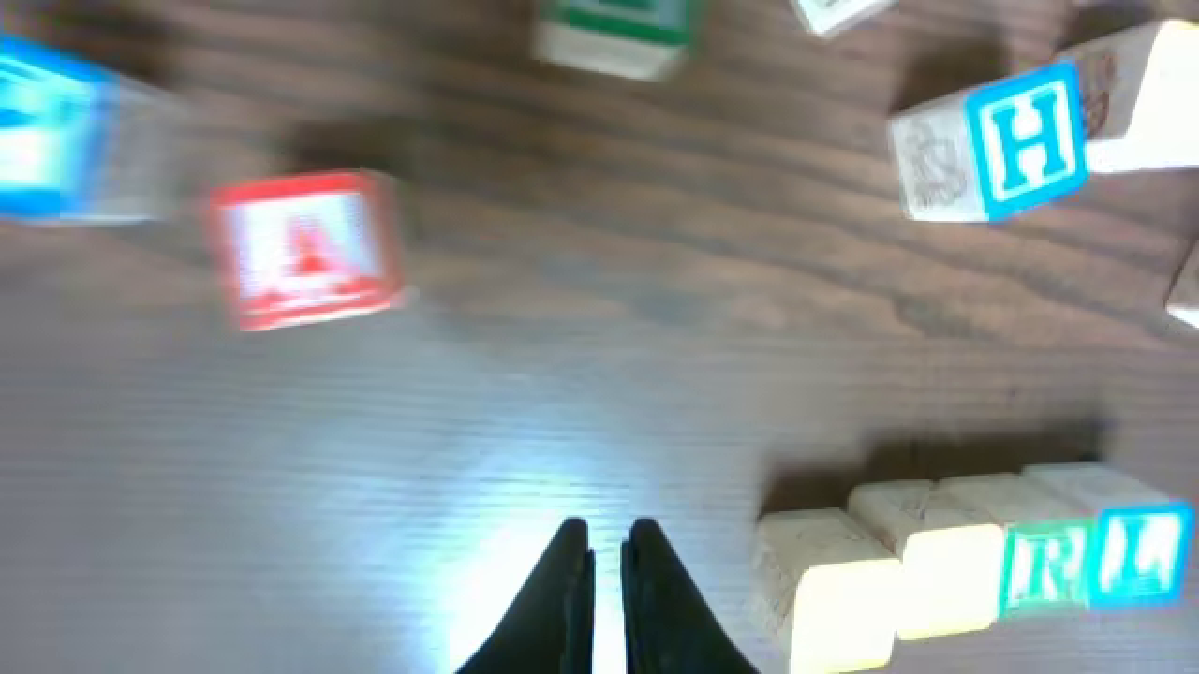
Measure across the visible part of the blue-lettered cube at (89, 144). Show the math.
True size ≈ 3.0 cm
Edges: (89, 64), (89, 223)
Apparent size = 223 − 64 = 159 px
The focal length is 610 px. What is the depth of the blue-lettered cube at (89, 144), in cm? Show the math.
Distance = focal length × true size / apparent size = 610 × 3.0 / 159 = 11.5 cm
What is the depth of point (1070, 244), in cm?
18.9
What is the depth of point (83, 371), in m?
0.151
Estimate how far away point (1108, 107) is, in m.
0.156
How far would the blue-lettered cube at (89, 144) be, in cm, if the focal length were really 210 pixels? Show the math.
Distance = focal length × true size / apparent size = 210 × 3.0 / 159 = 4.0 cm
